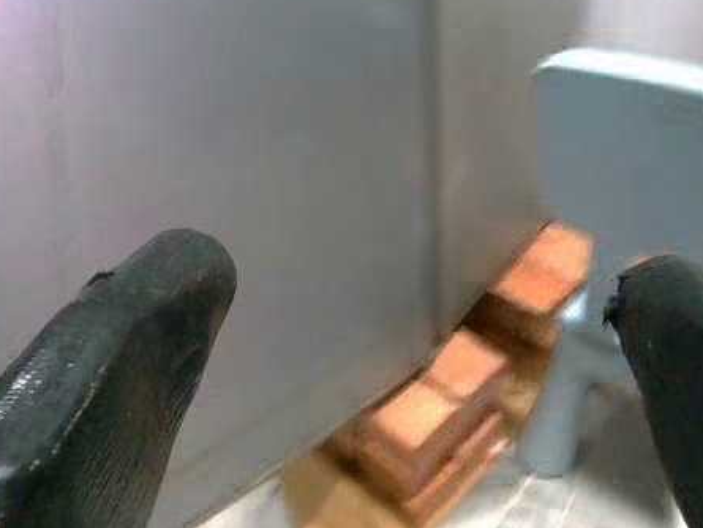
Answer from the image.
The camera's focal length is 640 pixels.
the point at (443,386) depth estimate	835 mm
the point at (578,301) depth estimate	762 mm
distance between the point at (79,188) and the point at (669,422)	382 mm
